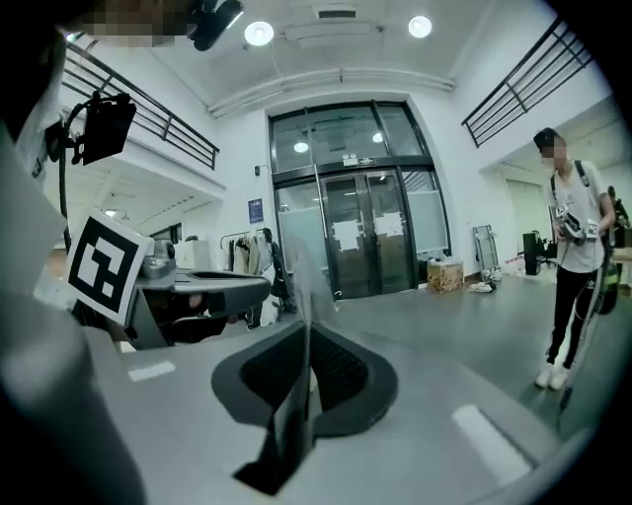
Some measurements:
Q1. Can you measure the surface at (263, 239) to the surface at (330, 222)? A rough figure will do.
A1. The surface at (263, 239) and the surface at (330, 222) sit about 1.3 m from each other.

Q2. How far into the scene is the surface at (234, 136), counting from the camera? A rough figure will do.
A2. From where the picture was taken, the surface at (234, 136) is about 2.7 m away.

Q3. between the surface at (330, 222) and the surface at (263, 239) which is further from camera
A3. Measured from the camera, the farther of the surface at (330, 222) and the surface at (263, 239) is the surface at (330, 222).

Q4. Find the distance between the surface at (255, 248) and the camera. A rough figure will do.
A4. The camera is separated from the surface at (255, 248) by 2.1 m.

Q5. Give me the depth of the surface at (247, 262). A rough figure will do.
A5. The surface at (247, 262) appears at a camera distance of 2.3 m.

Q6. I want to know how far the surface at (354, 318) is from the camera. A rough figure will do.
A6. The depth of the surface at (354, 318) is 2.0 m.

